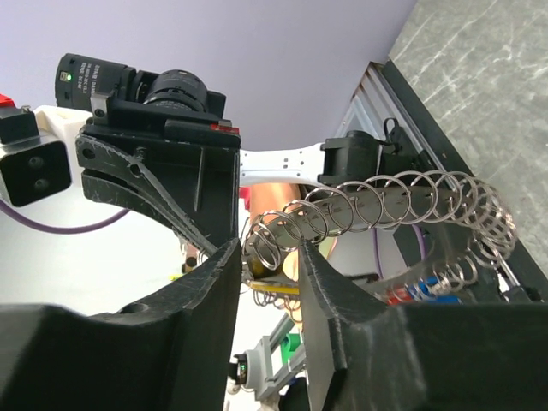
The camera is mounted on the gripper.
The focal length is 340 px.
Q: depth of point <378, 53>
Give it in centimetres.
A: 68.0 centimetres
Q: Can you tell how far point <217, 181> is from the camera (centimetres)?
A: 21.4 centimetres
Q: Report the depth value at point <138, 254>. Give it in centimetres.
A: 270.1 centimetres
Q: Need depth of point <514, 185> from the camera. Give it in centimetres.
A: 37.0 centimetres
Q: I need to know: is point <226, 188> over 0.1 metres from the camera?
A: yes
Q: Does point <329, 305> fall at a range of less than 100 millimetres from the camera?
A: yes
